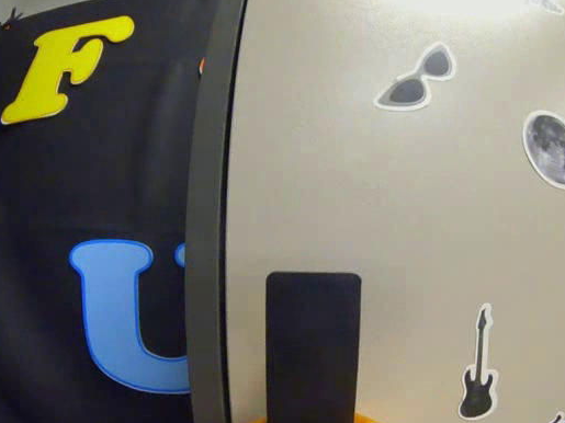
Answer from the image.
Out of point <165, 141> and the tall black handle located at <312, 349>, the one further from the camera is point <165, 141>.
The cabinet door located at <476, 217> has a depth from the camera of 14.4 centimetres.
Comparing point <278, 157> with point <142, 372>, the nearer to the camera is point <278, 157>.
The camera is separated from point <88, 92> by 59.7 centimetres.
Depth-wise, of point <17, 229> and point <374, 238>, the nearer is point <374, 238>.
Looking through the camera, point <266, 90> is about 16.0 centimetres away.
